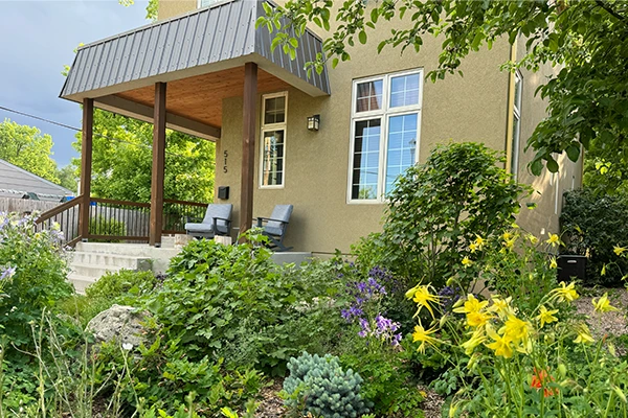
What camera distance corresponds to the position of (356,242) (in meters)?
5.90

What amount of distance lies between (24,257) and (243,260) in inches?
52.3

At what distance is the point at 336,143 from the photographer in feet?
21.4

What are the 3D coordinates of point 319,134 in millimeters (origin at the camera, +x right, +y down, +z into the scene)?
(97, -1258, 6691)

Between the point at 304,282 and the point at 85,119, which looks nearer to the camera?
the point at 304,282

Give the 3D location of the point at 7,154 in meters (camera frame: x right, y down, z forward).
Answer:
(-25.56, -4.59, 33.22)

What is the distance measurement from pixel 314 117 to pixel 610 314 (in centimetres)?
503

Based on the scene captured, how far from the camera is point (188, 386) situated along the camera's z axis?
2086 millimetres

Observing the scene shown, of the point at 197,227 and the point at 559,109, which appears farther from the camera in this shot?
the point at 197,227

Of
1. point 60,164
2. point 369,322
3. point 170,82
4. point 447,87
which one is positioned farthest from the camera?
point 60,164

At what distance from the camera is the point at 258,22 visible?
213cm

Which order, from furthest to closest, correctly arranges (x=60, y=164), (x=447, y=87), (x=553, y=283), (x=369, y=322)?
(x=60, y=164) > (x=447, y=87) > (x=553, y=283) > (x=369, y=322)

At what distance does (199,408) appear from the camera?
2.02 meters

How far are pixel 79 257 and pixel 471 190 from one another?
6.20m

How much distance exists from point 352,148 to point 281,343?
435 centimetres

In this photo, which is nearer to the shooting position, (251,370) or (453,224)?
(251,370)

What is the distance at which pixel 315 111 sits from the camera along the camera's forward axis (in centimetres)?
671

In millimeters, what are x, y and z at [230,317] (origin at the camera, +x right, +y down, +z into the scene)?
(-520, 677, 2488)

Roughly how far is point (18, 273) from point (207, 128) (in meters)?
7.92

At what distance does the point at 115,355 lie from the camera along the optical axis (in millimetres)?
2252

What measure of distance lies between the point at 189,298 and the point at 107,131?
15.9 meters

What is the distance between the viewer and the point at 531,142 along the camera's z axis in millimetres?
2055

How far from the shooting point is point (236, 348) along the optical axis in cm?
239
